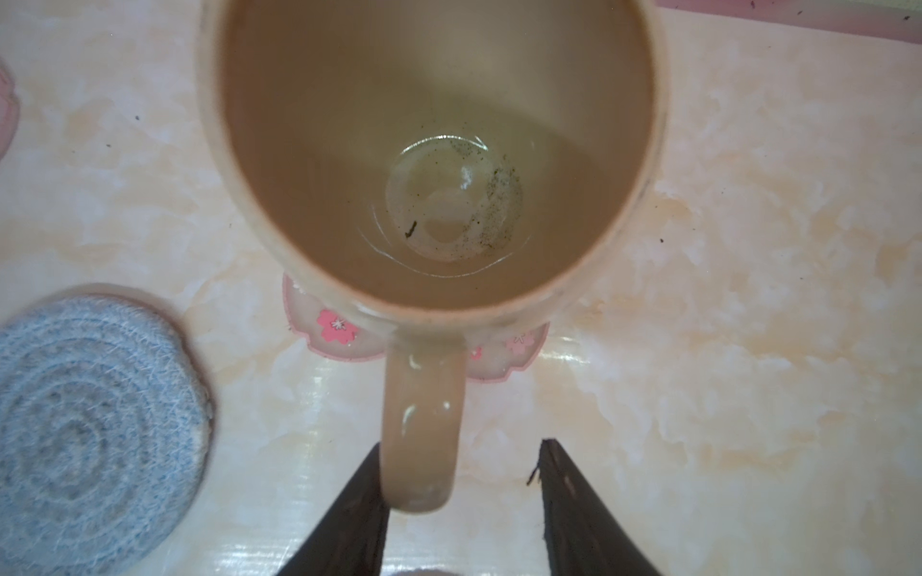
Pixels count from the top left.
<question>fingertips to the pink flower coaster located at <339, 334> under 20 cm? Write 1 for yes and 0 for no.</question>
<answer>1</answer>
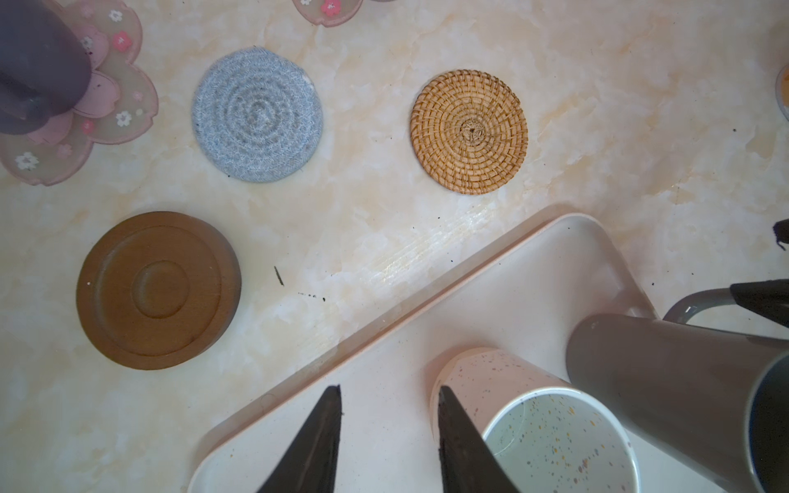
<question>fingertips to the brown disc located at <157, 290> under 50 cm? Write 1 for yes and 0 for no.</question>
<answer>1</answer>
